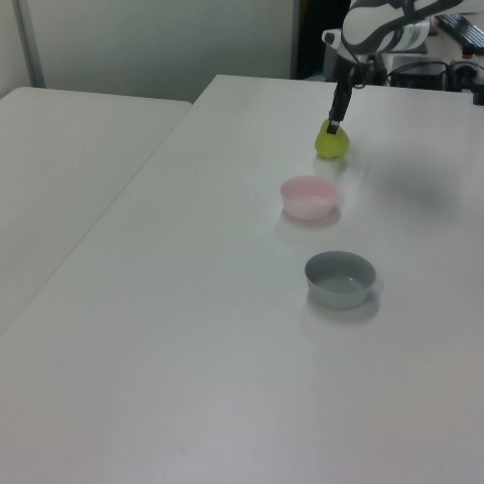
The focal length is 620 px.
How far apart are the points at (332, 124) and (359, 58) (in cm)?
15.3
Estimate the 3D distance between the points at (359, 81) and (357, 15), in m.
0.21
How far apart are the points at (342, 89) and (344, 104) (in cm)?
3.9
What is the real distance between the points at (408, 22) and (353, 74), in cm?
24.8
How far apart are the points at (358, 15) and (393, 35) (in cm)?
7.8
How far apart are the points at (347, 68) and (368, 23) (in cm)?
19.1
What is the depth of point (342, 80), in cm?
133.1
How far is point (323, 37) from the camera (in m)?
1.35
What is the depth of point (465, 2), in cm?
100.4
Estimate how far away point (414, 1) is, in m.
1.05
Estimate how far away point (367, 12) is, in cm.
112.4
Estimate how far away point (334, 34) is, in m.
1.32
